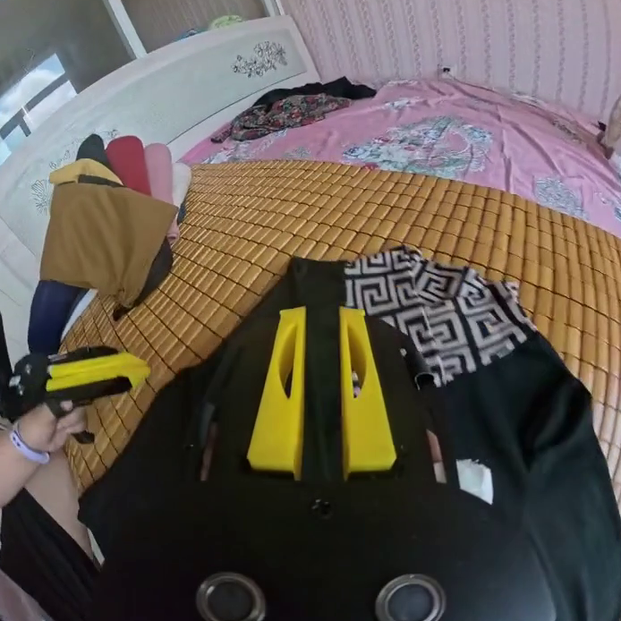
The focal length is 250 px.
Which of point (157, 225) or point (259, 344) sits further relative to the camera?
point (157, 225)

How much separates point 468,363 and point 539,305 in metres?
0.120

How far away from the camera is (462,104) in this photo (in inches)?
21.97

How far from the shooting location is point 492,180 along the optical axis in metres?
0.333

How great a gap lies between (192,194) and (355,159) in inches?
17.17

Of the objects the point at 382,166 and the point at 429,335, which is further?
the point at 382,166

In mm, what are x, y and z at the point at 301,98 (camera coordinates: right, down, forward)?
(-42, -734, 694)

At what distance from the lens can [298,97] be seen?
2.285 feet

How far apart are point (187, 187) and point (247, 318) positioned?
47.7 cm

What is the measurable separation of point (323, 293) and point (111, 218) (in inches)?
16.47

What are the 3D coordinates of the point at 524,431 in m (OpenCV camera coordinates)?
(0.185, 0.106, 0.154)

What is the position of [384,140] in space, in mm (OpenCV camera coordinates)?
(169, -400, 495)

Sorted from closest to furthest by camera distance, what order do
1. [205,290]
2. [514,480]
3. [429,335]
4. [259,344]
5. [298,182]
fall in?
1. [259,344]
2. [514,480]
3. [429,335]
4. [205,290]
5. [298,182]

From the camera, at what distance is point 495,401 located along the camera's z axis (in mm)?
178

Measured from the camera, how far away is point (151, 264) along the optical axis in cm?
39.5

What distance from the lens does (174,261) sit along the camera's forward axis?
17.25 inches

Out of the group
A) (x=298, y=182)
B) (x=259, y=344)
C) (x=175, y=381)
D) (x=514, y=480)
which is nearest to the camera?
(x=259, y=344)

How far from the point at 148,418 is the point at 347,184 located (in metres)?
0.478

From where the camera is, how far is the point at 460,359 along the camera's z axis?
0.683ft

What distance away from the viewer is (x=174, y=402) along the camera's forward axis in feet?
0.879

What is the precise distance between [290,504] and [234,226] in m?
0.454

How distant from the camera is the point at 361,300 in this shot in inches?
10.69

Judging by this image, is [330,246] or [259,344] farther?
[330,246]
